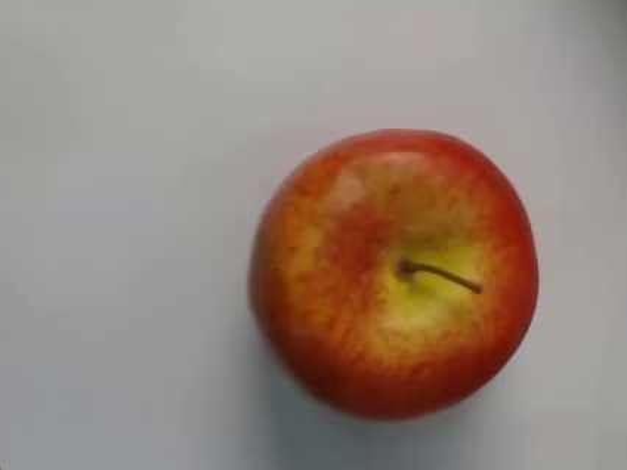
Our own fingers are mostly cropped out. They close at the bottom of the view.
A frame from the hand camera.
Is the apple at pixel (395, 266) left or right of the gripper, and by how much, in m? Right by 0.011 m.
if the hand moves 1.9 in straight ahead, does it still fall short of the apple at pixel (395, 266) Yes.
